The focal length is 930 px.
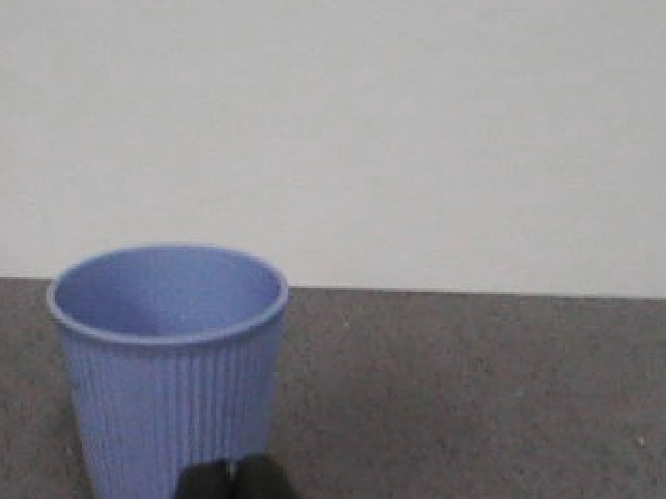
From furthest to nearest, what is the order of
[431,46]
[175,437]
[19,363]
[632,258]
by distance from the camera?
[632,258] → [431,46] → [19,363] → [175,437]

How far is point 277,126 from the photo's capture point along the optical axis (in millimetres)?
540

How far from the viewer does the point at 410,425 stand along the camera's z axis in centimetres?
43.5

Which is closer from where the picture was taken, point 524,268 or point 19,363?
point 19,363

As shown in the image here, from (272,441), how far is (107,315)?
115mm

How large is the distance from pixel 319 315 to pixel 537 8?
20.2cm

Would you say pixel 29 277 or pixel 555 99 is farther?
pixel 29 277

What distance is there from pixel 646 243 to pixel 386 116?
0.549 ft

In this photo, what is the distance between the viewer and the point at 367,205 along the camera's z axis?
21.89 inches

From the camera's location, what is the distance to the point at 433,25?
0.514 m

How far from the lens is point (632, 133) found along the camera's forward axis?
1.746 ft

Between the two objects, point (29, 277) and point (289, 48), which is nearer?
point (289, 48)

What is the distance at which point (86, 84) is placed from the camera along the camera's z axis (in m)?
0.534

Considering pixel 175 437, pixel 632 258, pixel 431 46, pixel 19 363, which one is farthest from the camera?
pixel 632 258

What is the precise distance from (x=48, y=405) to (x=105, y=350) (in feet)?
0.588

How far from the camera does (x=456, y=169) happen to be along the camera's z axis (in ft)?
1.789

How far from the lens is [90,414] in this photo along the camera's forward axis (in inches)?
11.78

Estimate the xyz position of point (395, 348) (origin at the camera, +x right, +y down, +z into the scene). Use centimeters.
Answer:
(3.3, 5.3, 50.2)

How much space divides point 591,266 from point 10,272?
35.7 centimetres

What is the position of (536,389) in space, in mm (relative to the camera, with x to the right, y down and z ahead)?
(99, 69, 469)

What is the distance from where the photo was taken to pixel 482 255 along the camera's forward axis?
0.566 metres

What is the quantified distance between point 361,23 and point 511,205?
0.136 metres

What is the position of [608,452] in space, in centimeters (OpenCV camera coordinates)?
(12.0, 9.0, 42.3)
